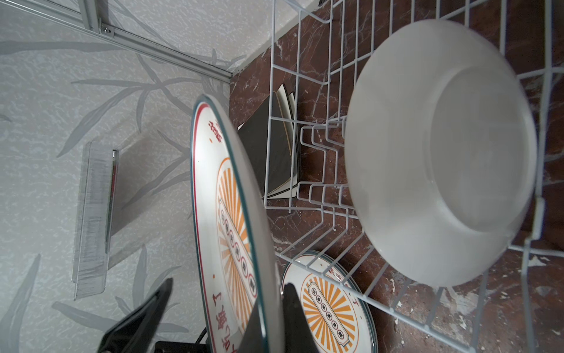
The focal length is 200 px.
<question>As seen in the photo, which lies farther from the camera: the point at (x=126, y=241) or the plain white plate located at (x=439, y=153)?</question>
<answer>the point at (x=126, y=241)</answer>
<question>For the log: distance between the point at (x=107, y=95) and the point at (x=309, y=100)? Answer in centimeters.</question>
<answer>59 cm</answer>
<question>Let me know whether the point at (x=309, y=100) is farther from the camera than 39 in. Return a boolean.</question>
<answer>false</answer>
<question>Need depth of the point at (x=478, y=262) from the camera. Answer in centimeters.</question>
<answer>15 cm</answer>
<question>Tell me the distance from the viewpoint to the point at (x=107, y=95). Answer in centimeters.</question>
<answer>58 cm</answer>
